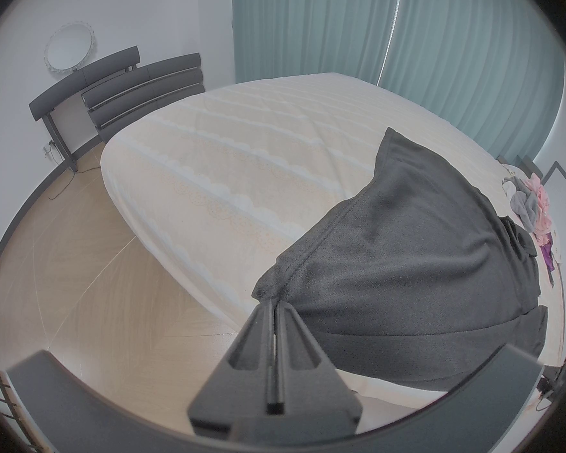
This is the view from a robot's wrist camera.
Query: How far does the camera sit from point (174, 201)?
Result: 15.5 cm
Query: I want to know how far point (251, 236) is from the camera.
Result: 14.0 cm
Query: How far off is point (355, 76) from whoever took this picture?
Result: 107.1 cm
Query: At what distance from the camera does point (162, 137) appear?
Result: 21.3 cm
Query: Check which of point (250, 252) and point (156, 139) is farther from the camera.
Result: Point (156, 139)
